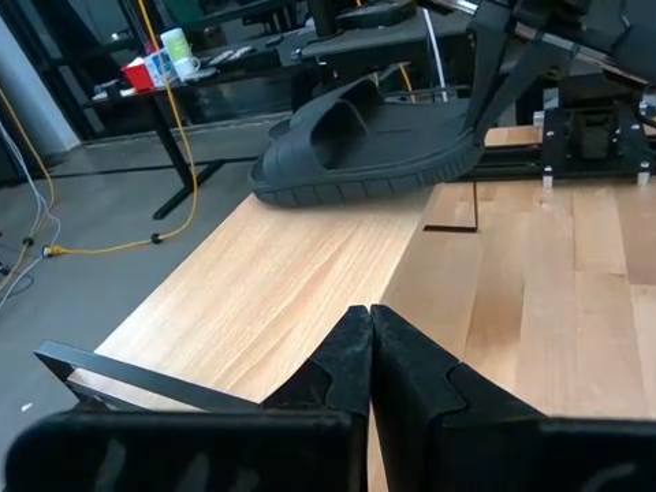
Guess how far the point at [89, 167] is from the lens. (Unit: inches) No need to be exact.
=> 168 in
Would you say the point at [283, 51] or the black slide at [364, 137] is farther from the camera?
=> the point at [283, 51]
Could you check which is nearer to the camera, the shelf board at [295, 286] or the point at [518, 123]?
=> the shelf board at [295, 286]
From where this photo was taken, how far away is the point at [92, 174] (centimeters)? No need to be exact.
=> 404 cm
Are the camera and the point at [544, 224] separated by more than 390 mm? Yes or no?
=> yes
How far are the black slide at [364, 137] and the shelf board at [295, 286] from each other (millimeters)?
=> 183 mm
